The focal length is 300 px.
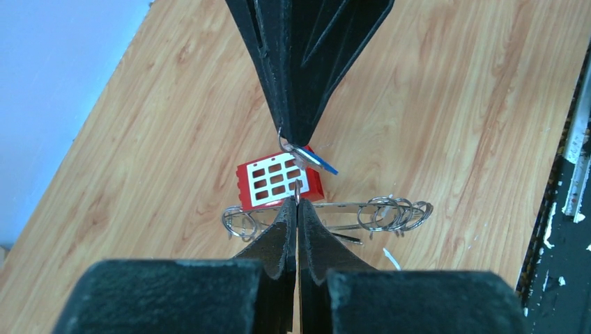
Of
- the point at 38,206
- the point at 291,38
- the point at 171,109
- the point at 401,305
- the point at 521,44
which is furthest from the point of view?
the point at 38,206

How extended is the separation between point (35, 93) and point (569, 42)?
30.22 inches

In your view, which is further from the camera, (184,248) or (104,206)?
(104,206)

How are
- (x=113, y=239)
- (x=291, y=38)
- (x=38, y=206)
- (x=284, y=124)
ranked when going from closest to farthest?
(x=291, y=38) < (x=284, y=124) < (x=113, y=239) < (x=38, y=206)

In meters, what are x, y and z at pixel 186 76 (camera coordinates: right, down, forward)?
(-0.195, -0.160, 0.511)

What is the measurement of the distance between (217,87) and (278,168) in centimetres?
20.7

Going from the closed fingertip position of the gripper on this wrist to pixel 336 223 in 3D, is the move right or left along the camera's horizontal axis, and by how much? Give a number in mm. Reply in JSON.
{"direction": "right", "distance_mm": 44}

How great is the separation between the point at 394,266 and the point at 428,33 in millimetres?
296

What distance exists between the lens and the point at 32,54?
485 millimetres

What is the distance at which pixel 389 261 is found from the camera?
1.064 ft

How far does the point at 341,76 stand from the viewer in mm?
138

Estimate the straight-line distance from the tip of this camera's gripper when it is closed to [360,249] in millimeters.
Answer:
213

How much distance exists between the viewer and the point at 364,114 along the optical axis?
0.385 m

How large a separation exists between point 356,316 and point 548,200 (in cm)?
35.6

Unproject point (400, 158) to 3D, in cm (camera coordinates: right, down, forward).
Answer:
(11.6, -1.3, 35.3)

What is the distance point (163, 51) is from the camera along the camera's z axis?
551mm

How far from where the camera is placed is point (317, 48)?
12.4 cm

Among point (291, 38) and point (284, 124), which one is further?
point (284, 124)

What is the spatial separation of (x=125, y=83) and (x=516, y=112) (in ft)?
2.027

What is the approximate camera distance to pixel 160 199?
1.480 feet

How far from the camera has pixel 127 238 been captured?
451 mm

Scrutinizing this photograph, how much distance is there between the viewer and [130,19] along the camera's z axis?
599 millimetres

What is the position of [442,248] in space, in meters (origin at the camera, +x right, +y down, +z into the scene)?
(0.148, 0.082, 0.311)

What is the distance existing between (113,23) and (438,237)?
26.39 inches

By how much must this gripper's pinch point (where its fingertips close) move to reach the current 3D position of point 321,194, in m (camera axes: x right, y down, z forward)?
(0.026, 0.012, 0.207)

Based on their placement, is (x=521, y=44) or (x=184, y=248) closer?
(x=521, y=44)

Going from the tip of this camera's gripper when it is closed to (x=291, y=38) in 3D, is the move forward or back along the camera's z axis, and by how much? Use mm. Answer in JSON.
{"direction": "back", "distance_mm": 36}
